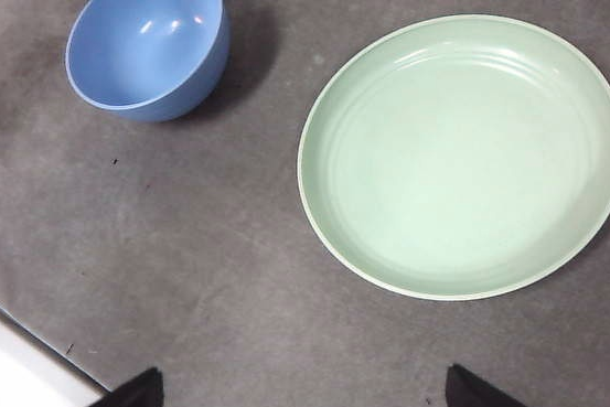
Relative to the end effector, the plate at (461, 154) falls on the right.
Relative to the end effector, the bowl at (148, 55) falls on the left.
From the viewpoint of this photo, the plate at (461, 154) is 13 inches away.
